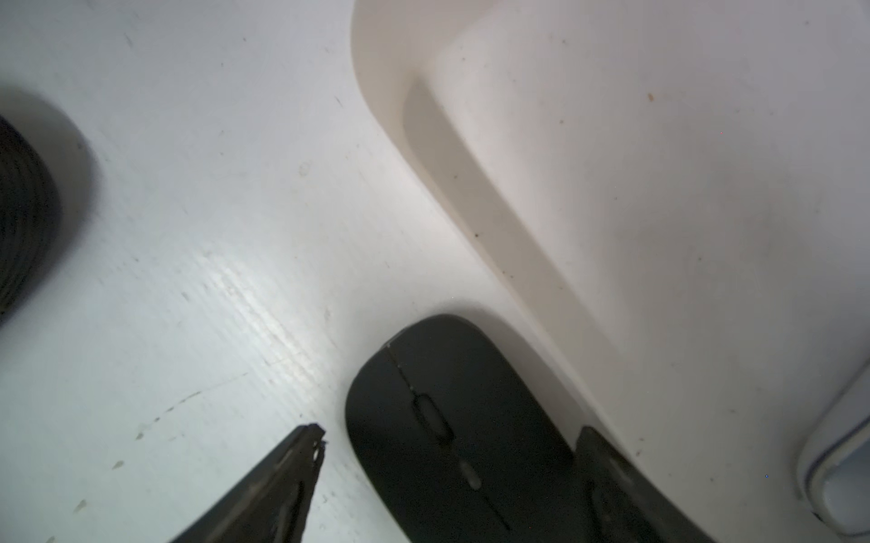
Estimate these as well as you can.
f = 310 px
Q: how far left-right is the scroll wheel at pixel x=427, y=412 relative to the hand
A: left by 0.004 metres
Q: My fingers vs the black mouse at pixel x=463, y=453: how far apart, left to right?
A: right by 0.008 metres
Q: Along the approach vector, what's the offset from the TCP to the scroll wheel at pixel x=427, y=412?
A: 0.005 metres
